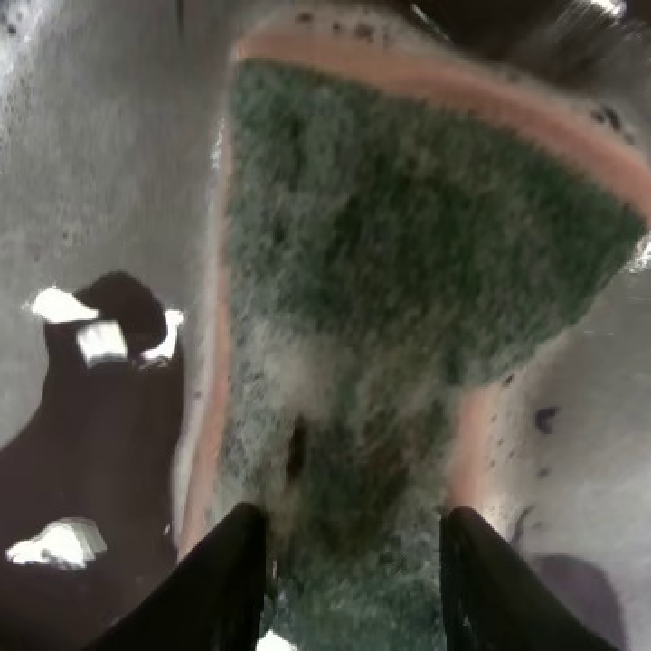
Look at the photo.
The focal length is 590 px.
[INFO] delta to the sponge located at (395, 279) (gripper frame): 6 mm to the right, 44 mm up, 1 mm forward
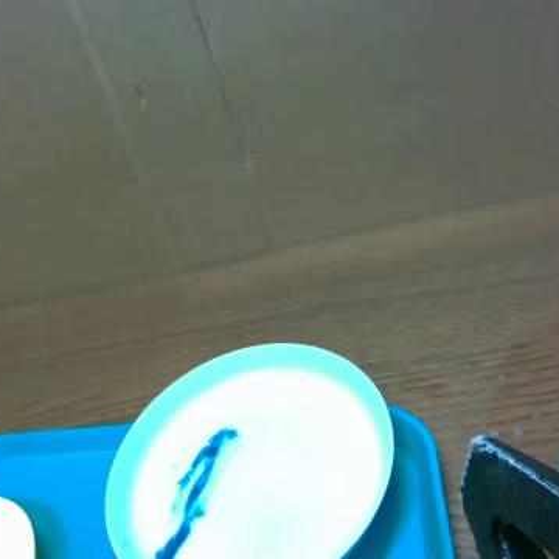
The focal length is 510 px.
[INFO] delta to the turquoise tray located at (47, 466) (gripper frame): 146 mm to the left, 245 mm down, 241 mm forward
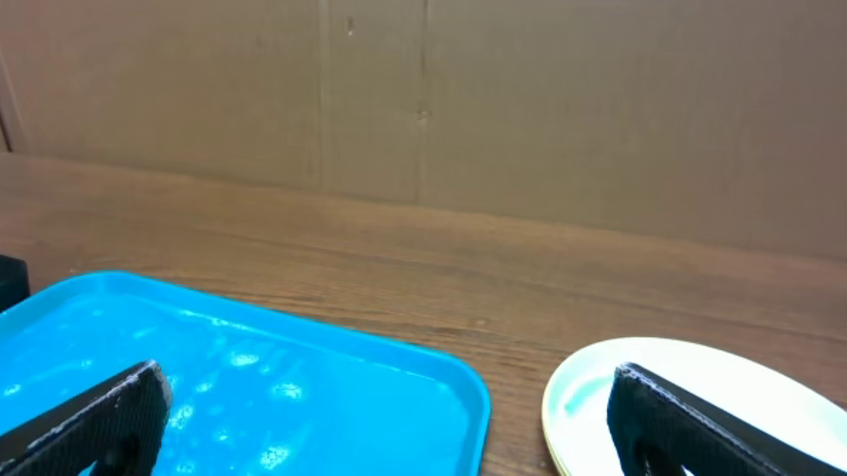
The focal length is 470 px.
[INFO] delta to the blue plate located at (312, 398) (gripper frame): 54 mm to the left, 184 mm down, 175 mm forward
